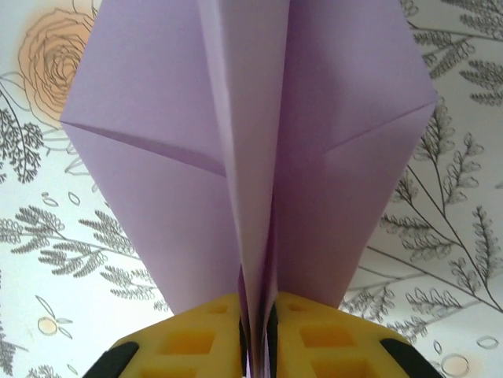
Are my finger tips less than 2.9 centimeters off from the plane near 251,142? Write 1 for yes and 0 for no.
0
